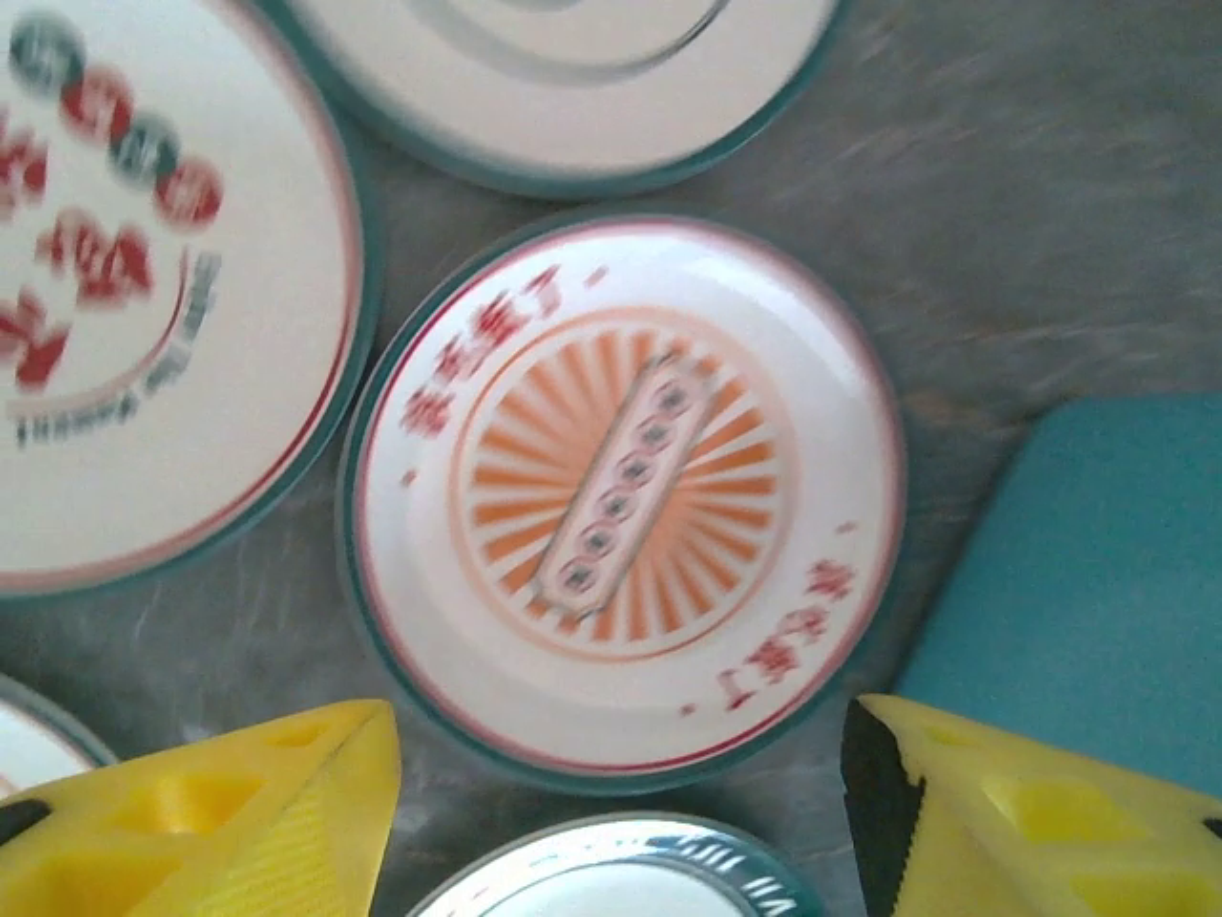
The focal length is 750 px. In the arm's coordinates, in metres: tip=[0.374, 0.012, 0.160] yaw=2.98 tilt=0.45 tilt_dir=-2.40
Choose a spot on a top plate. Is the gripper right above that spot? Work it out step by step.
Top plate: at (527, 96)
Spot straight below the gripper: (480, 524)
Offset right in the picture ≈ 0.016 m
Offset up in the picture ≈ 0.129 m
Picture right, in the arm's axes = (cos(yaw), sin(yaw)) = (cos(2.98), sin(2.98)) = (-0.987, 0.161)
Picture up, in the arm's axes = (-sin(yaw), cos(yaw)) = (-0.161, -0.987)
Move = offset right × picture right + offset up × picture up = 0.016 × (-0.987, 0.161) + 0.129 × (-0.161, -0.987) = (-0.037, -0.125) m
New position = tip + move = (0.374, 0.012) + (-0.037, -0.125) = (0.337, -0.113) m
Distance to move = √((-0.037)² + (-0.125)²) = 0.130 m
Lined up (within 0.02 m)? 0.130 ≥ 0.02, so no
